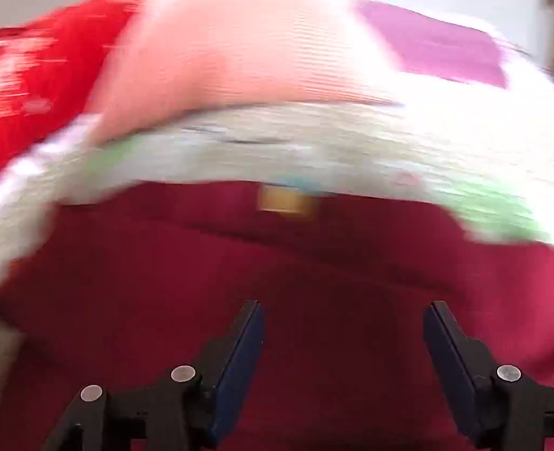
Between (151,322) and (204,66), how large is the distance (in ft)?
0.90

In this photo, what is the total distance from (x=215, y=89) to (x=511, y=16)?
1.78 meters

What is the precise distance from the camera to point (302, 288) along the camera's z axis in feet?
0.60

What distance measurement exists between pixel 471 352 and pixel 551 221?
0.21 m

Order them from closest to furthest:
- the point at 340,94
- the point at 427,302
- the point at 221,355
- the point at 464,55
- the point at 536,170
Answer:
the point at 221,355 < the point at 427,302 < the point at 536,170 < the point at 340,94 < the point at 464,55

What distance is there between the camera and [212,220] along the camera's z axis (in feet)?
0.79

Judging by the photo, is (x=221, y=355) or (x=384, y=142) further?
(x=384, y=142)

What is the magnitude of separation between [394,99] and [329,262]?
10.07 inches

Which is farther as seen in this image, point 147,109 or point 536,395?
point 147,109

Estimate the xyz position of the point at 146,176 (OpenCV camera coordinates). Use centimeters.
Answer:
(-13.4, -4.9, 31.7)

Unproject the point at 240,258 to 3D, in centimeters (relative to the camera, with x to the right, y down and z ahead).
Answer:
(-2.3, 2.1, 20.9)

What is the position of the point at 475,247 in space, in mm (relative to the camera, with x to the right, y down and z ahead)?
(118, 14, 173)

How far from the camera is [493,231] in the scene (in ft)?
0.69

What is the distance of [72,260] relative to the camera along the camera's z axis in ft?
0.70

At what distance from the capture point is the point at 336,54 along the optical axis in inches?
12.90

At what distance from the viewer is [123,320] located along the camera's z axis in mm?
184

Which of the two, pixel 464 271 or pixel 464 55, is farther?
pixel 464 55

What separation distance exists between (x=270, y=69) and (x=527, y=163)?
0.964ft

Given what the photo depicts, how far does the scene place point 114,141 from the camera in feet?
1.24

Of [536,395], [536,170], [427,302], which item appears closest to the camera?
[536,395]

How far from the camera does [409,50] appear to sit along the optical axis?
46.1cm

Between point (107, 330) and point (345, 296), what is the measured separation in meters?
0.15

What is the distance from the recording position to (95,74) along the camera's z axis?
475mm
